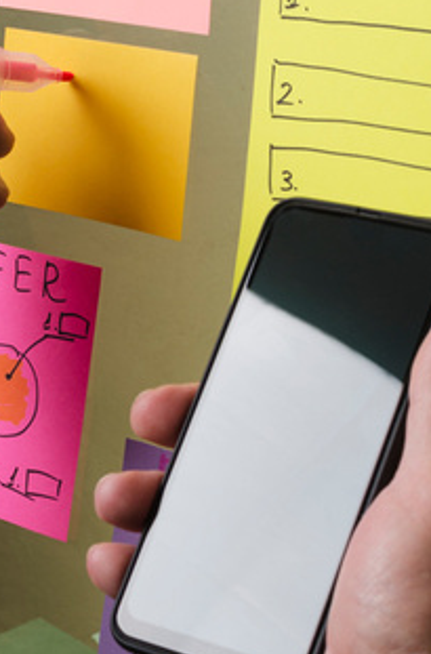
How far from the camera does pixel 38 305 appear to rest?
2.02 feet

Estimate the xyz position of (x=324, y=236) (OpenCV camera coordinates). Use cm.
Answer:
(5, -4, 50)

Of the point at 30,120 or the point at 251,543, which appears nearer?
the point at 251,543

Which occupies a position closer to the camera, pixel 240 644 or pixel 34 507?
pixel 240 644

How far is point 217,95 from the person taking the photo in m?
0.54

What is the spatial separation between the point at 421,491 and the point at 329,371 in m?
0.07

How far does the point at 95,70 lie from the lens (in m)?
0.56

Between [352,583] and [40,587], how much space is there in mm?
243

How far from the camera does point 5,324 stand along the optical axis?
63 cm

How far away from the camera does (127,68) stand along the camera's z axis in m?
0.55

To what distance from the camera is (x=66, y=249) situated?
60cm

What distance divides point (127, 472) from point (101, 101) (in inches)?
7.3

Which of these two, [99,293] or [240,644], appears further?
[99,293]

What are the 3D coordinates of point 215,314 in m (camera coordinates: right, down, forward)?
(0.00, -0.01, 0.56)

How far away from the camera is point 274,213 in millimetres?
517

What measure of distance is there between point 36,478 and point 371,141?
264mm

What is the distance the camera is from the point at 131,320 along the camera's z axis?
59cm

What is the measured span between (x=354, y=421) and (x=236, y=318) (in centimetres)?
8

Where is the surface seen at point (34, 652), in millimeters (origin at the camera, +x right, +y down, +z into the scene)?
(-99, 175, 652)

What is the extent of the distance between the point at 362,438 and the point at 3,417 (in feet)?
0.78

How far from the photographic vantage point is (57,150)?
585 mm
